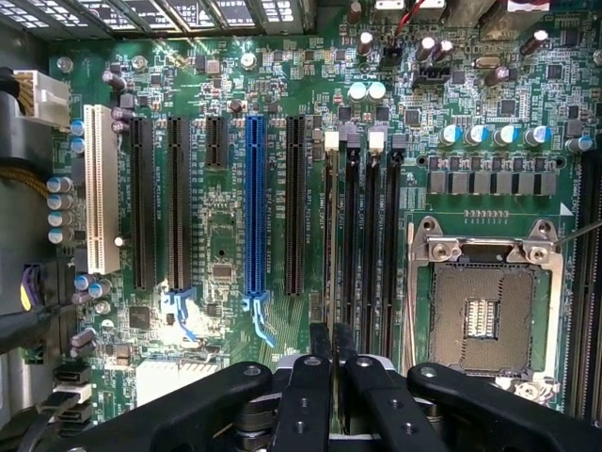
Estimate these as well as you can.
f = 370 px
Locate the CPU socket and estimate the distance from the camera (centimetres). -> 484,311, 18.6 cm
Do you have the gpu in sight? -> No
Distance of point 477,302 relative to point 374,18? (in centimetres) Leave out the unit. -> 14.8
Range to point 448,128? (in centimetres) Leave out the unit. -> 17.4
